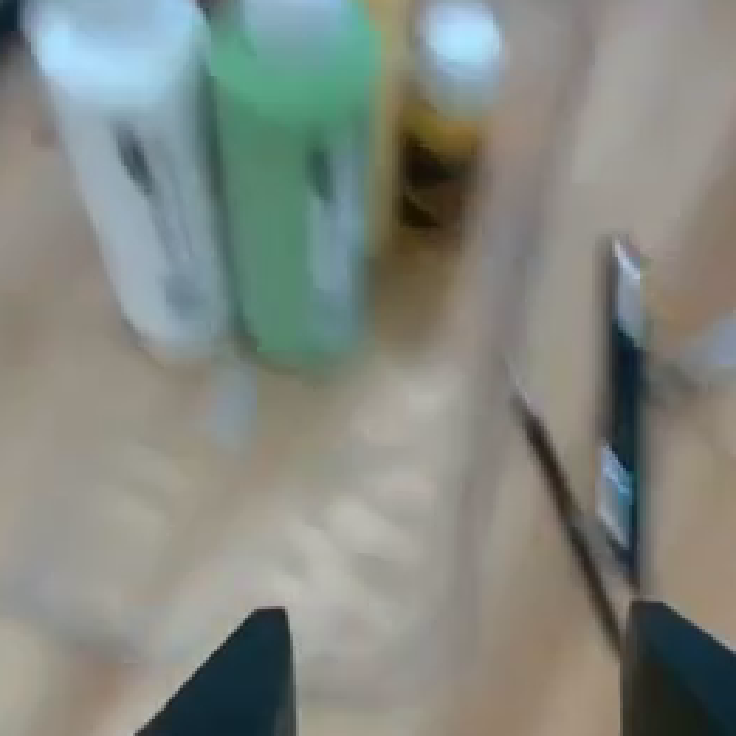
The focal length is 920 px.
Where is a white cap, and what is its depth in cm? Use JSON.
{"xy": [469, 57], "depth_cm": 30.1}
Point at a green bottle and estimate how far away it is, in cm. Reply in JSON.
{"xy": [294, 43], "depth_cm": 24.5}
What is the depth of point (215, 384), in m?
0.365
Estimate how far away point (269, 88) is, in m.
0.248
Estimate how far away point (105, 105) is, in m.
0.247
